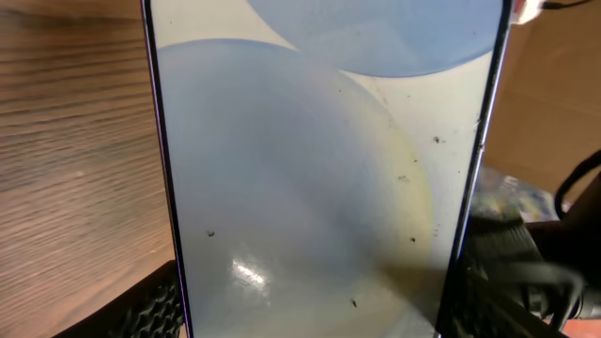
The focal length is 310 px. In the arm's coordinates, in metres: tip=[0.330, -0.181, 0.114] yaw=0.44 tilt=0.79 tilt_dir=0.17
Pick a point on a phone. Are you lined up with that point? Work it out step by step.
Phone: at (324, 95)
Where the gripper would land, going straight down: (298, 277)
Error right in the picture: about 0.008 m
Error up in the picture: about 0.057 m
Picture right, in the arm's axes = (cos(yaw), sin(yaw)) = (cos(0.44), sin(0.44)) = (0.905, 0.426)
Picture up, in the arm's axes = (-sin(yaw), cos(yaw)) = (-0.426, 0.905)
Move = error right * picture right + error up * picture up = 0.008 * (0.905, 0.426) + 0.057 * (-0.426, 0.905) = (-0.017, 0.055) m
Target = tip + move = (0.330, -0.181) + (-0.017, 0.055) = (0.313, -0.126) m
Length of the move = sqrt((-0.017)^2 + 0.055^2) = 0.058 m
Lined up (within 0.02 m)? 0.058 >= 0.02, so no
